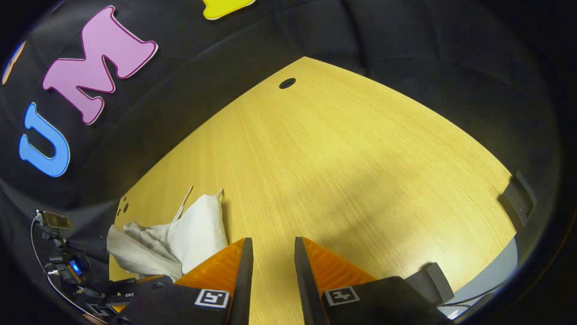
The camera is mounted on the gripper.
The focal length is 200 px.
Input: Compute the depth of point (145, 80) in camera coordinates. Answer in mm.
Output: ~429 millimetres.
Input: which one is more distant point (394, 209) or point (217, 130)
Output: Point (217, 130).
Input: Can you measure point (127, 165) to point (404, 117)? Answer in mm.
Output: ~946 millimetres.
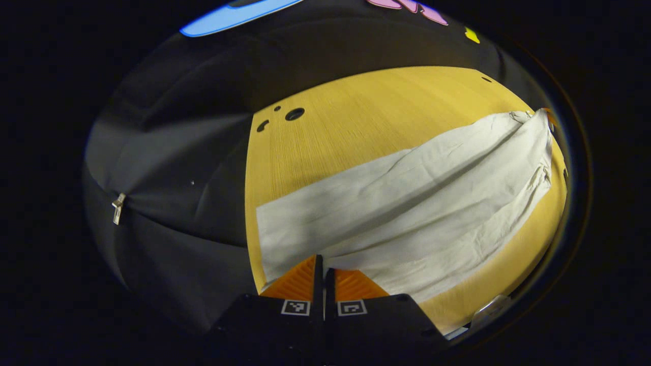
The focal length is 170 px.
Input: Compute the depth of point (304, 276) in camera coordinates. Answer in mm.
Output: ~100 millimetres.
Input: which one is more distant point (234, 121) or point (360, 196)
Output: Point (234, 121).
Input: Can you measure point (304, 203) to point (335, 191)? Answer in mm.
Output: ~49 millimetres.
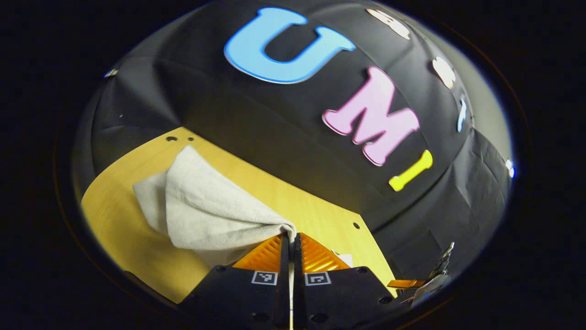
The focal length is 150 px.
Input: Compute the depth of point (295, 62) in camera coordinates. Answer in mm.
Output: ~273 millimetres.
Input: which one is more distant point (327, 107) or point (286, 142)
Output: Point (286, 142).
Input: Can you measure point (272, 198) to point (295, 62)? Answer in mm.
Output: ~469 millimetres.
